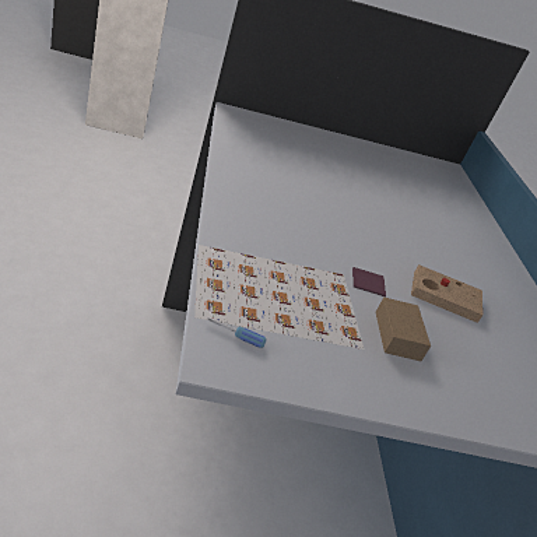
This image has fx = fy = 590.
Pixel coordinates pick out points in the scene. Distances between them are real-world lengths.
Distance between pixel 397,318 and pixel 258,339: 27 cm
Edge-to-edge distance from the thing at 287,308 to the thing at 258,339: 1 cm
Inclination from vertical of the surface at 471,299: 90 deg
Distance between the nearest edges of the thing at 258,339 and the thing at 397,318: 22 cm
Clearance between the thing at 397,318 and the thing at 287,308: 4 cm
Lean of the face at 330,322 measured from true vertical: 90 deg
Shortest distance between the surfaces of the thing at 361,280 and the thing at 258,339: 28 cm
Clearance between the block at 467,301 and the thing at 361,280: 6 cm
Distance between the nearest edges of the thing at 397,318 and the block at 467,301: 9 cm
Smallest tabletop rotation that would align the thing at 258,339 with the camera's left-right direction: 16 deg
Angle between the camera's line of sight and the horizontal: 34 deg
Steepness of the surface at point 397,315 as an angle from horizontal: 0 deg
